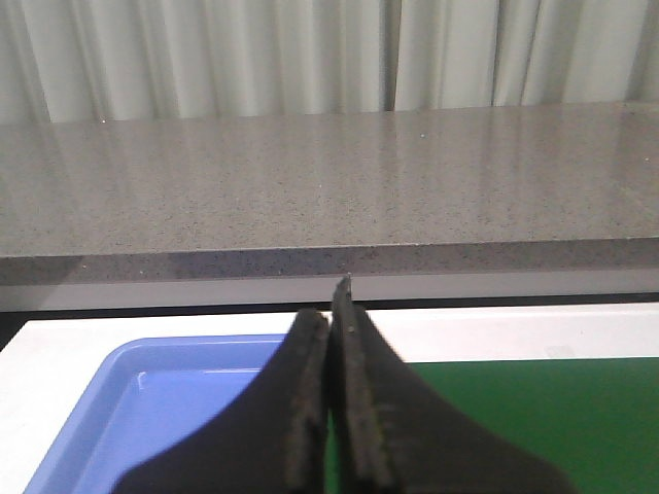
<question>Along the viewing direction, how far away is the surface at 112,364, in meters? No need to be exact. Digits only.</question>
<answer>0.51</answer>
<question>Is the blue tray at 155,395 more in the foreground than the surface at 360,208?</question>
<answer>yes</answer>
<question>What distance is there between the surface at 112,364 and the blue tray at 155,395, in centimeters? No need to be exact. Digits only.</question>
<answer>5</answer>
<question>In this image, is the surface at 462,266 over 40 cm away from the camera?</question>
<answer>yes</answer>
